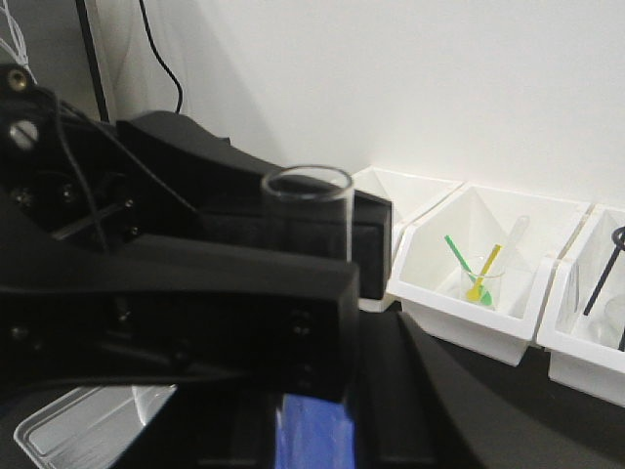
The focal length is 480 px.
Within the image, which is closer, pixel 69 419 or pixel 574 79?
pixel 69 419

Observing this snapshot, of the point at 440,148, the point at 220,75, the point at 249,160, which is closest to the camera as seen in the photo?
the point at 249,160

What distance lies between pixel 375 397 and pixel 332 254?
0.03 meters

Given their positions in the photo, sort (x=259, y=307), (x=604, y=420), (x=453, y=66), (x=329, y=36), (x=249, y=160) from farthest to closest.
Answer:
1. (x=329, y=36)
2. (x=453, y=66)
3. (x=604, y=420)
4. (x=249, y=160)
5. (x=259, y=307)

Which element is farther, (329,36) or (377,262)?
(329,36)

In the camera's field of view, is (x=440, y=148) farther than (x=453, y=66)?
Yes

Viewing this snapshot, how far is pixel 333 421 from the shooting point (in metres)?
0.11

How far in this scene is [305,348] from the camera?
7.6 cm

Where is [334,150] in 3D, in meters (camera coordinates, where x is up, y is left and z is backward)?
(0.115, -0.042, -0.813)

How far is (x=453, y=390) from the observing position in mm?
78

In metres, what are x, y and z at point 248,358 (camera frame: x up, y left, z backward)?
(-0.023, 0.010, -0.079)

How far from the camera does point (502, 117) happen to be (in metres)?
0.63

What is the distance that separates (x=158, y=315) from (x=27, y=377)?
2.7 cm

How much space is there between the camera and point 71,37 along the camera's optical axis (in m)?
0.89

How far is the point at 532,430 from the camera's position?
0.07 meters

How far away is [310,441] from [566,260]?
0.43 m

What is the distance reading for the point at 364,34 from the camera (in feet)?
2.33

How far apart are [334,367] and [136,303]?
3.3 centimetres

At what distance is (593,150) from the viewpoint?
58.0 cm

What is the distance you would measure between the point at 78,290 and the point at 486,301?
576mm

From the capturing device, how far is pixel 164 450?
0.238 ft

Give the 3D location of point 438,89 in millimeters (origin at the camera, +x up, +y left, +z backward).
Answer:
(180, -179, -669)

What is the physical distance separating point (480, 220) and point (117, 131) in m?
0.62
